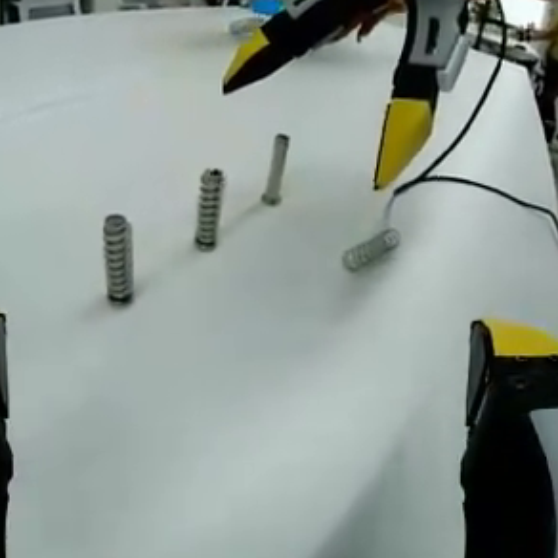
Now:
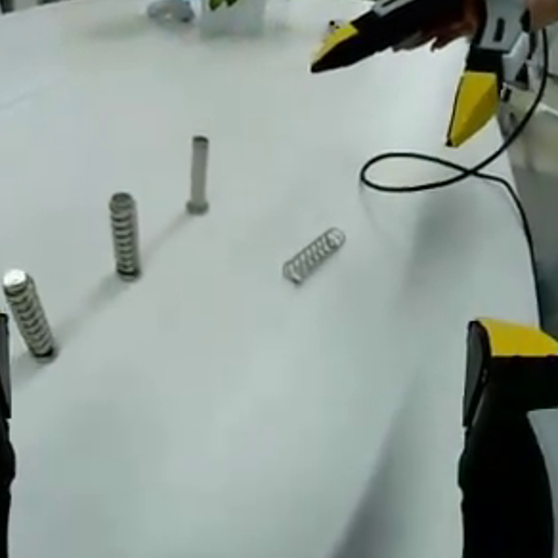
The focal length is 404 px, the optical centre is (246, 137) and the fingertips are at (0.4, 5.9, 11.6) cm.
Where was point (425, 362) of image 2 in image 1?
[442, 366]
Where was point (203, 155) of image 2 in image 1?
[283, 152]
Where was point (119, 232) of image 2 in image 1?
[205, 202]
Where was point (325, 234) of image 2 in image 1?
[383, 233]
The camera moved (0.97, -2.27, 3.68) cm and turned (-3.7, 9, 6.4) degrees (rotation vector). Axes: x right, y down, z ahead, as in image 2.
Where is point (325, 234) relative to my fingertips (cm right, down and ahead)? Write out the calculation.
Match in image 1: (383, 233)
Lens distortion: small
Corrected for the turn = (383, 233) rotated by (3.7, -9, -6.4) degrees = (322, 191)
Shift in y = 191 − 234 = -43 px
Pixels from centre = 191 − 137 = 54 px
Depth = (focal length × move down − pixels from centre × move ahead) / shift = (404 × (-2.27) − 54 × 3.68) / (-43) = (-917.08 − 198.72) / (-43) = -1115.8 / (-43) = 25.9 cm
Right of the camera ≈ 5.3 cm
Down from the camera ≈ 6.5 cm
From the fingertips = (right, down, depth) − fingertips = (5.3, 6.5, 25.9) − (0.4, 5.9, 11.6) = (4.9, 0.6, 14.3) cm
Between the fingers? no
